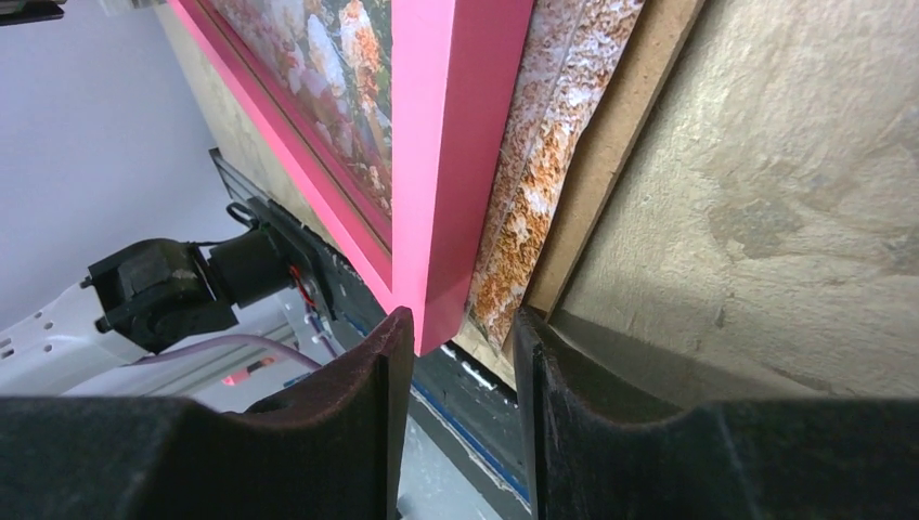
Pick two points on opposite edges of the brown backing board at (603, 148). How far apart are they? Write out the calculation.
True size: about 1.1 cm
Endpoints: (581, 138), (627, 160)
Apparent size = sqrt((627 - 581)^2 + (160 - 138)^2) = 51 px
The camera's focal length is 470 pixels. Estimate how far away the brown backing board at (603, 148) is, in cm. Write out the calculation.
Depth = focal length * true size / apparent size = 470 * 1.1 / 51 = 10.1 cm
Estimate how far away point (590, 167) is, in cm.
10.1
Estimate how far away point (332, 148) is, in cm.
22.6
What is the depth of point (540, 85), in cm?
10.1
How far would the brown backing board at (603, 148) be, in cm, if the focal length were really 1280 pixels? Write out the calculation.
Depth = focal length * true size / apparent size = 1280 * 1.1 / 51 = 27.6 cm
